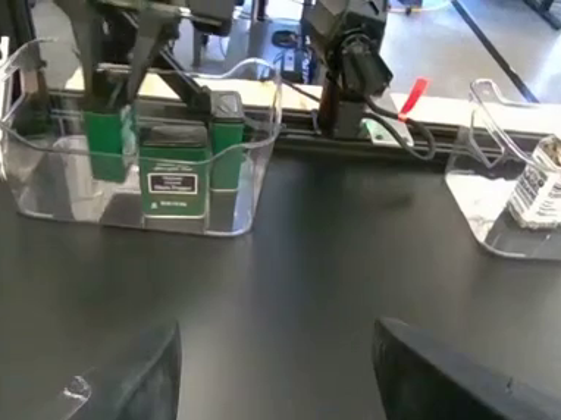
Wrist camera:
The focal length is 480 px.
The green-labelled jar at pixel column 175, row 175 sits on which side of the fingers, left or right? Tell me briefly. The green-labelled jar at pixel column 175, row 175? left.
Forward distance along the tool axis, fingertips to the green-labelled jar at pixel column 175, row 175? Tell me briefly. About 31.7 cm along the axis.
